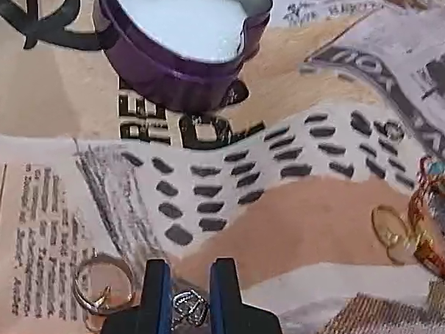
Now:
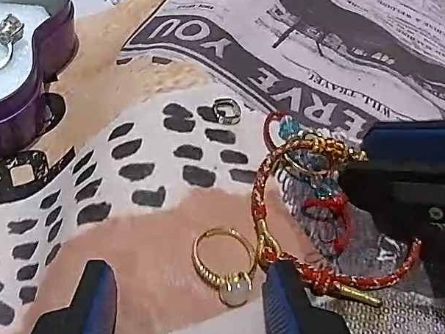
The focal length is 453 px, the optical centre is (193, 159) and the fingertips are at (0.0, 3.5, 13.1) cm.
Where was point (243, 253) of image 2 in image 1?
[404, 233]
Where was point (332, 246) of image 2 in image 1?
out of view
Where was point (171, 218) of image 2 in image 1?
[357, 189]
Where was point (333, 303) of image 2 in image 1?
out of view
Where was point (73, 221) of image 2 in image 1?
[276, 174]
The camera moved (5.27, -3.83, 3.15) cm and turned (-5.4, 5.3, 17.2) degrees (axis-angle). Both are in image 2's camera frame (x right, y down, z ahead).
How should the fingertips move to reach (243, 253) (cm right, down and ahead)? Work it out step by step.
Same point in image 1: (404, 233)
Lens distortion: large, but it mostly cancels out here
Without the rotation = (404, 233) rotated by (5.4, -5.3, -17.2) degrees = (360, 132)
Shift in y = 132 − 253 = -121 px
Pixels from centre = 132 − 159 = -27 px
Depth = (focal length × move down − pixels from centre × move ahead) / shift = (453 × (-3.83) − (-27) × 3.15) / (-121) = (-1734.99 − (-85.05)) / (-121) = -1649.94 / (-121) = 13.6 cm
Right of the camera = (x − centre x) × depth / focal length = (243 − 193) × 13.6 / 453 = 1.5 cm
Down from the camera = (y − centre y) × depth / focal length = (253 − 159) × 13.6 / 453 = 2.8 cm
From the fingertips = (right, down, depth) − fingertips = (1.5, 2.8, 13.6) − (0.0, 3.5, 13.1) = (1.5, -0.7, 0.5) cm
Between the fingers? maybe
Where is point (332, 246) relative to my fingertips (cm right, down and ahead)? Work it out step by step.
Same point in image 1: out of view, so can't triangulate
Depth by eye ≈ 13.7 cm
Right of the camera ≈ 4.4 cm
Down from the camera ≈ 2.7 cm
From the fingertips = (right, down, depth) − fingertips = (4.4, 2.7, 13.7) − (0.0, 3.5, 13.1) = (4.4, -0.8, 0.6) cm
Between the fingers? maybe
